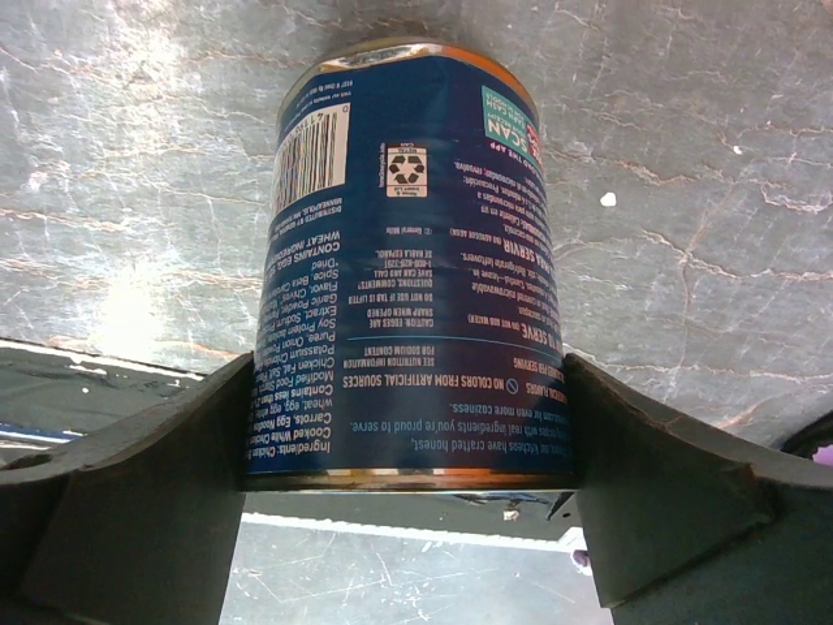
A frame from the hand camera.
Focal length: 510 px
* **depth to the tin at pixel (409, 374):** 10.1 cm
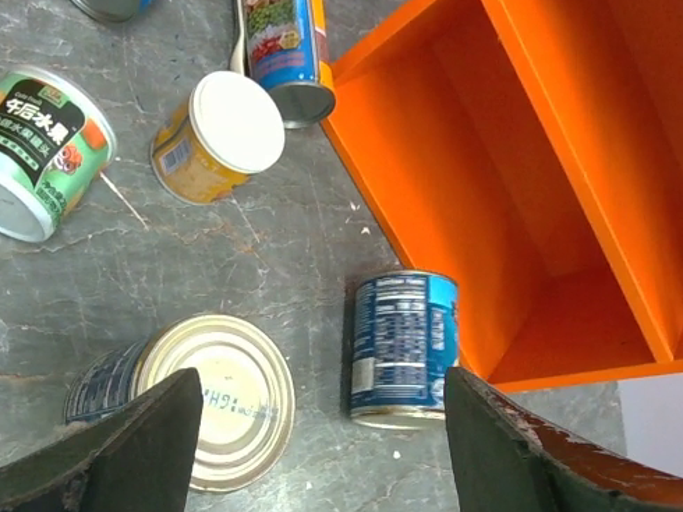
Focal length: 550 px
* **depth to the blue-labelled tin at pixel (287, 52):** 40.9 cm
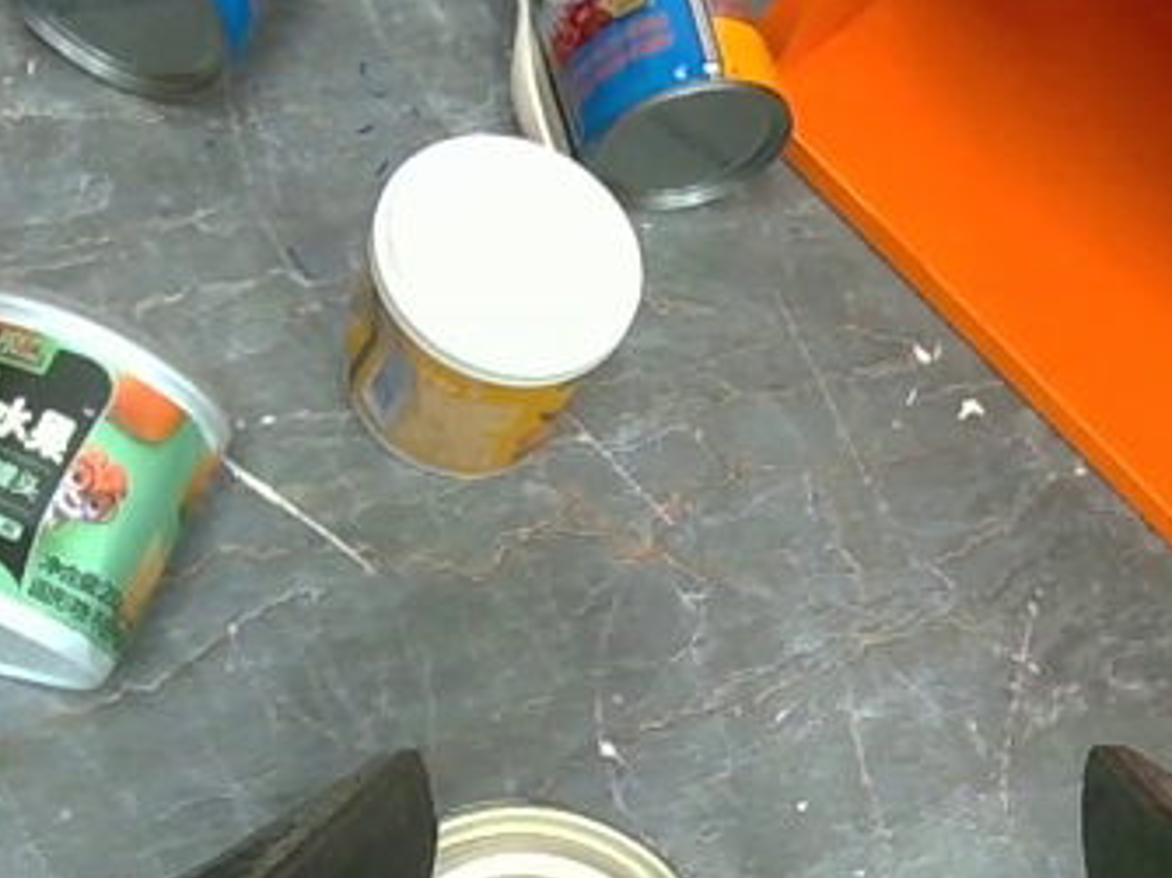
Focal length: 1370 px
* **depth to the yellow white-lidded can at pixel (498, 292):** 32.9 cm
